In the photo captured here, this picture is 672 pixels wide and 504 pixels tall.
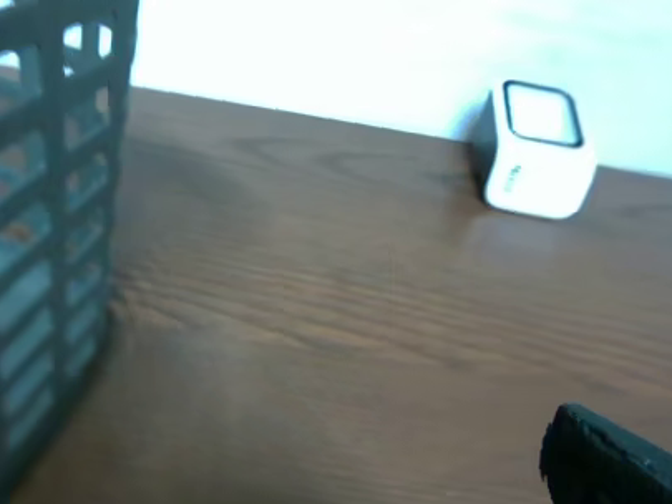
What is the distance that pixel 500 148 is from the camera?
48.1 cm

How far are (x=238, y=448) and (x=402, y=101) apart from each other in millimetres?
431

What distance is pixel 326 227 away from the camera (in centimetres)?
42.9

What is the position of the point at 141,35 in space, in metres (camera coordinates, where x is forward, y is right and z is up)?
(0.529, -0.199, 0.222)

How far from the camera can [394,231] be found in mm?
447

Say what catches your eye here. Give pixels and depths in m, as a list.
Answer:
- wall [409, 15]: 0.535 m

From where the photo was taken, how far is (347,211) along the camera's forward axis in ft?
1.493

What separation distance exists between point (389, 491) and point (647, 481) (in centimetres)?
20.9

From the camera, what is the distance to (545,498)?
0.284 m

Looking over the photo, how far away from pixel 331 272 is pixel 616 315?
21.6cm

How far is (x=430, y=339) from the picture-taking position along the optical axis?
1.172ft

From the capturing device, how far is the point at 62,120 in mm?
146

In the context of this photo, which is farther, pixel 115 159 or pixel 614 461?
pixel 115 159

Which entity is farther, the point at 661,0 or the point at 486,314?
the point at 661,0

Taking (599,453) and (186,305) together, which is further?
(186,305)

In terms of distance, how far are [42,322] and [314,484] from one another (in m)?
0.147

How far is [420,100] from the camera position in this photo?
0.587 meters

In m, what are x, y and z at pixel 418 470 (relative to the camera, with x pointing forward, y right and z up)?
(0.279, 0.041, -0.110)
